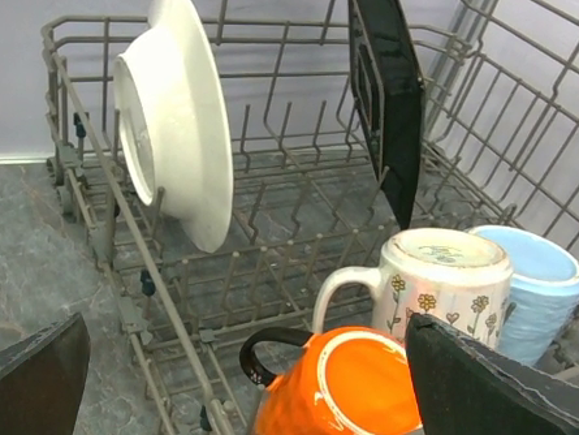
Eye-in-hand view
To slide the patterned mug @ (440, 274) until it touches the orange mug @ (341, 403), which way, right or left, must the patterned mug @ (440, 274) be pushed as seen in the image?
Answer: left
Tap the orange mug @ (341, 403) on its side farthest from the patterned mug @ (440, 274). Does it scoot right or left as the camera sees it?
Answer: right
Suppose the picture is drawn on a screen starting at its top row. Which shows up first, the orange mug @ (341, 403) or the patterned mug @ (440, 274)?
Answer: the patterned mug
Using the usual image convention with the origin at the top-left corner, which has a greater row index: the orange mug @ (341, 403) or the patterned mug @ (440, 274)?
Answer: the orange mug
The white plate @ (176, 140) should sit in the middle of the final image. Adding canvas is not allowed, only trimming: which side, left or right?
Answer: right
